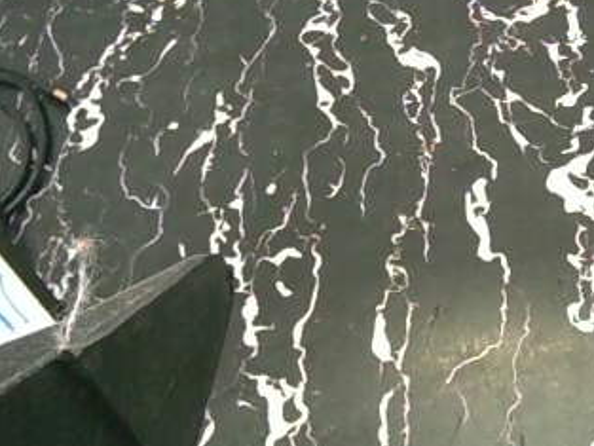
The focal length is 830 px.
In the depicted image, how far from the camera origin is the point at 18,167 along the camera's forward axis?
1.853ft

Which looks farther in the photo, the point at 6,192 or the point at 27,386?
the point at 6,192

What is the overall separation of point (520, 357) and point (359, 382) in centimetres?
8.0

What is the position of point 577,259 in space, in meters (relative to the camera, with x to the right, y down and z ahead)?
(0.143, 0.019, 0.404)

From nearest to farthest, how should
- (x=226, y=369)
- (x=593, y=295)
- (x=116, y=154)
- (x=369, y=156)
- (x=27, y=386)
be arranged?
(x=27, y=386), (x=593, y=295), (x=226, y=369), (x=369, y=156), (x=116, y=154)

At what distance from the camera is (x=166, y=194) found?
0.52 m

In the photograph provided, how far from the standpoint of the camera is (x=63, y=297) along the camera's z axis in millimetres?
499

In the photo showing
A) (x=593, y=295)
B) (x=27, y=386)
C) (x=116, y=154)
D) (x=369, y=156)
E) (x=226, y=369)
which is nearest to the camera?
(x=27, y=386)

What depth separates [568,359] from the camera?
1.244 feet

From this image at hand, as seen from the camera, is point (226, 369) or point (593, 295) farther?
point (226, 369)

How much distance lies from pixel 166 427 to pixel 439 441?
0.27 m

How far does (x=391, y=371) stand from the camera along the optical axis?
1.338ft

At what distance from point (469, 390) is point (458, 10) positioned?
25.9 cm

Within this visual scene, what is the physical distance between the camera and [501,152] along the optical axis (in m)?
0.46

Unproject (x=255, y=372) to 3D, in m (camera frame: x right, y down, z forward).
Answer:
(-0.018, 0.075, 0.433)

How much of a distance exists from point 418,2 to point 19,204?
27.6 cm

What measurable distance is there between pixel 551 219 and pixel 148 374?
33.4cm

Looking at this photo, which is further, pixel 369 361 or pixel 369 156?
pixel 369 156

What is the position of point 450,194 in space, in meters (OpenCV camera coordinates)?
(0.085, -0.016, 0.450)

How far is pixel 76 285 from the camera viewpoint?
19.70 inches

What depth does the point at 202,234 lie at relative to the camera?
0.49 meters

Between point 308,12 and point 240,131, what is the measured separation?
104mm

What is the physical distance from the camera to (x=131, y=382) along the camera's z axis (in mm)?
121
